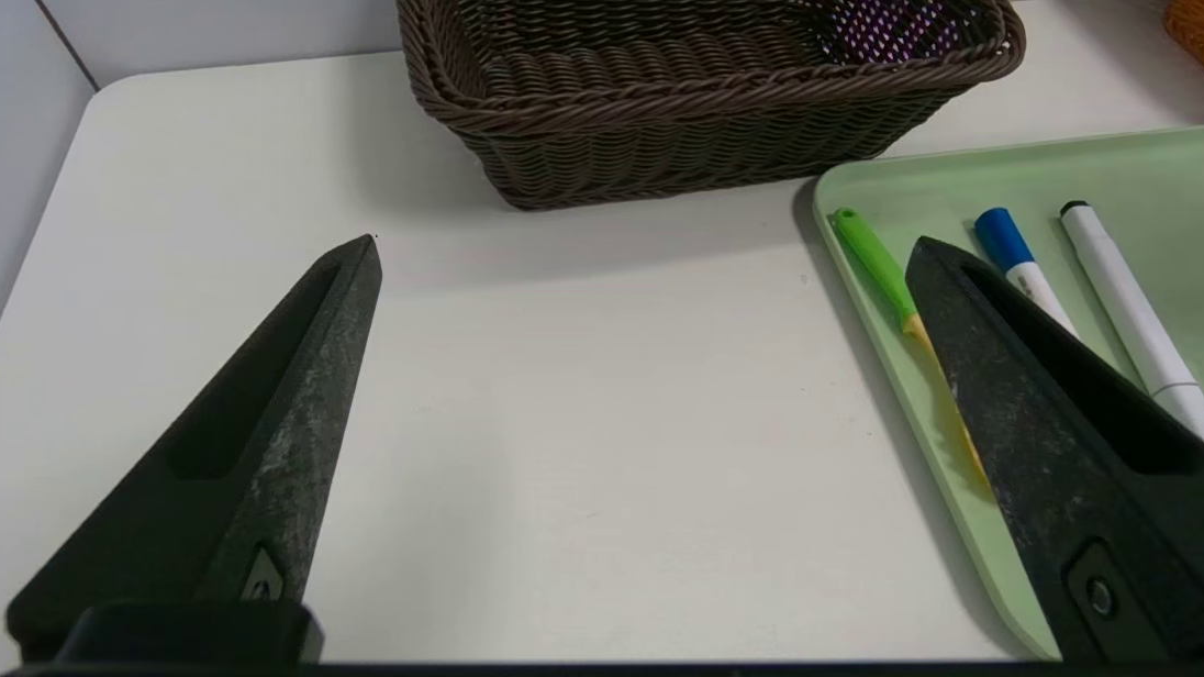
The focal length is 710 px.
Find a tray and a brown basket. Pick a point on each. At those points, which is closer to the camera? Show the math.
Tray: at (938, 215), depth ≈ 39.3 cm
Brown basket: at (695, 40), depth ≈ 47.9 cm
Compare the depths: 39.3 < 47.9
Closer to the camera: tray
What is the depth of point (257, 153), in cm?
43.2
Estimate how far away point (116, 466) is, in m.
0.32
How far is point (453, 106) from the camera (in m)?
0.30
